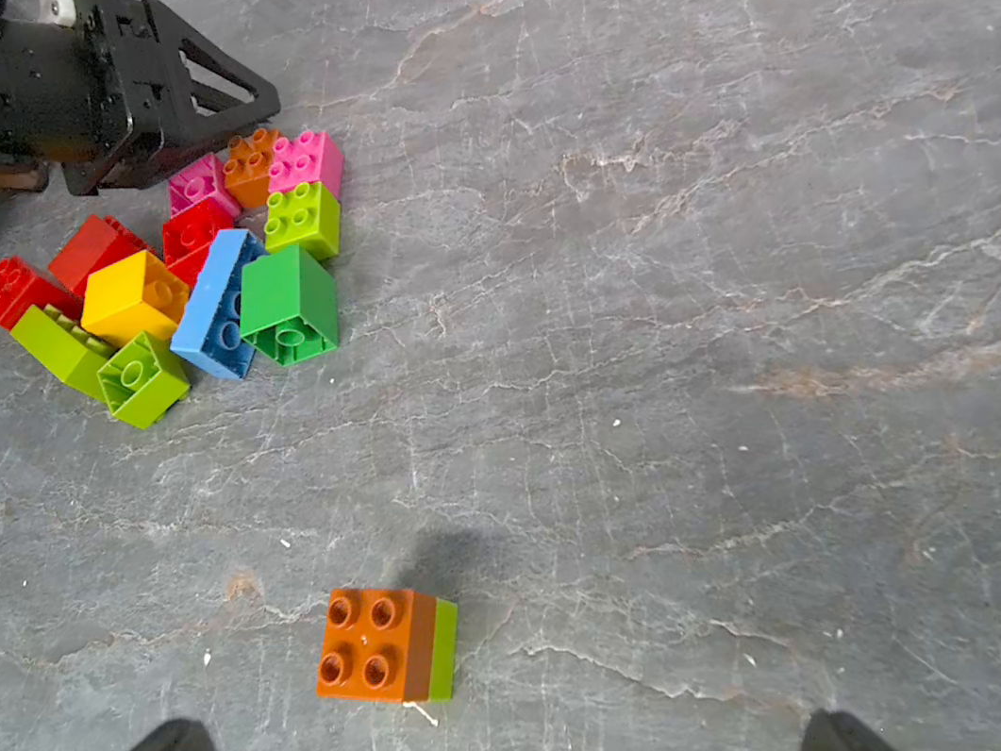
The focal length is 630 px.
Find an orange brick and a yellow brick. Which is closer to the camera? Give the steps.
Orange brick: at (377, 622), depth ≈ 20.6 cm
Yellow brick: at (132, 292), depth ≈ 32.3 cm
Compare the depths: 20.6 < 32.3
Closer: orange brick
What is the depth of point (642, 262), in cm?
27.1
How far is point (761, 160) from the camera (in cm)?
27.1
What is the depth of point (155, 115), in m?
0.291
